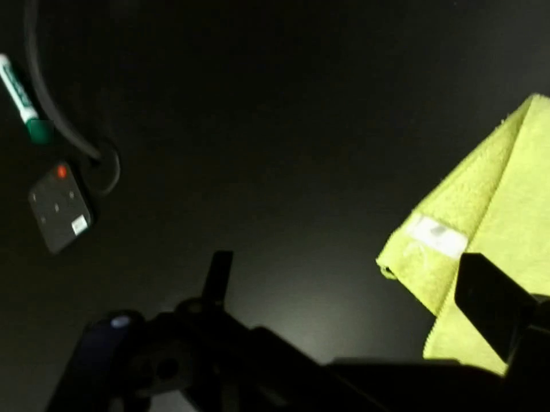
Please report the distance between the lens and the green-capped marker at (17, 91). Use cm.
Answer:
approx. 50 centimeters
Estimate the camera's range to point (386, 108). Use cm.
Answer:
approx. 32 centimeters
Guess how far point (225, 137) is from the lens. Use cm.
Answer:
approx. 39 centimeters
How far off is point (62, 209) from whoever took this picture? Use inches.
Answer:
approx. 19 inches
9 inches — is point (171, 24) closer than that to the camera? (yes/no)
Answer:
no
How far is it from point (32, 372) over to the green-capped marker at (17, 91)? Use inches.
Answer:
approx. 14 inches
